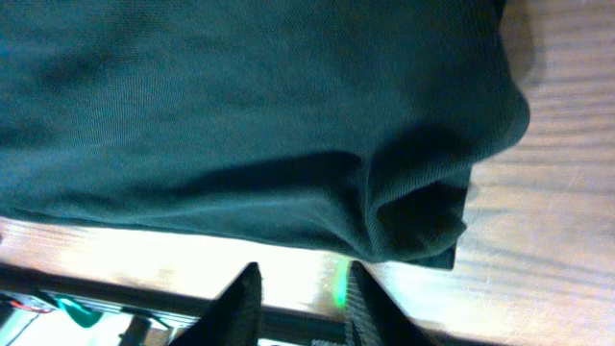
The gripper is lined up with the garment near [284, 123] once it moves 0.3 in to the left and 1.4 in up.
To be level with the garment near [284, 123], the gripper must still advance 2.2 in.
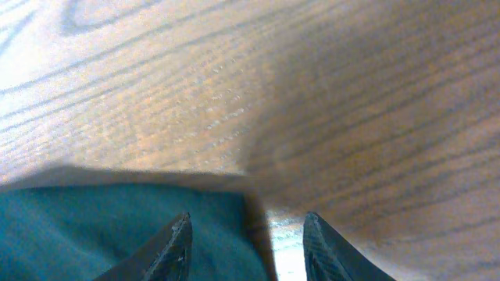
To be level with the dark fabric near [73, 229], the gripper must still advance 1.8 in.
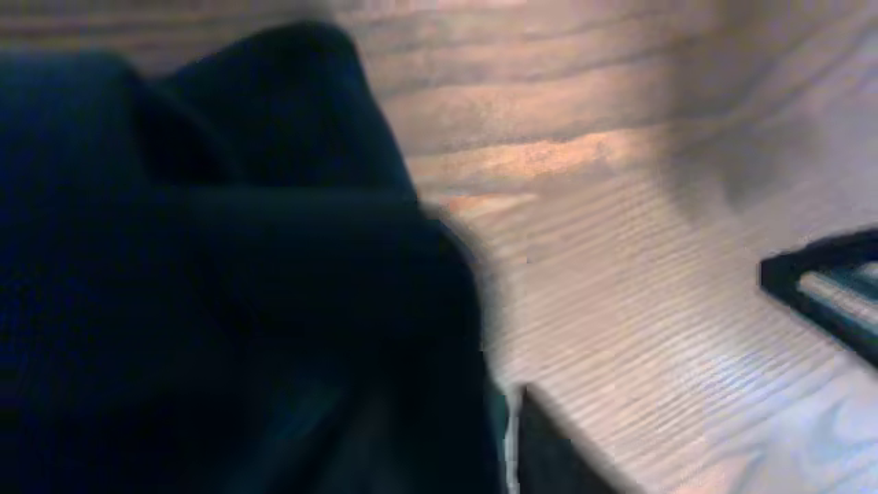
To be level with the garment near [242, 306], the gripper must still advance 1.8 in.
